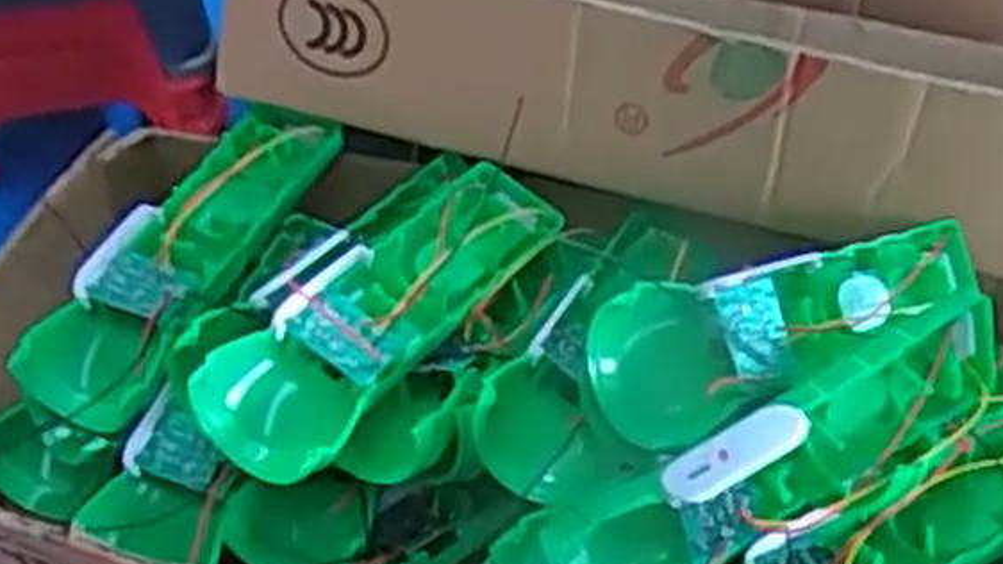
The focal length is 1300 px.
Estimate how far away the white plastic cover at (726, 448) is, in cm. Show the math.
Opposite edges: (665, 497), (805, 413)
Physical size ≈ 5.0 cm
Size in pixels = √((805 - 665)² + (497 - 413)²) = 163 px
Depth = focal length · physical size / size in pixels = 1300 · 5.0 / 163 = 39.9 cm
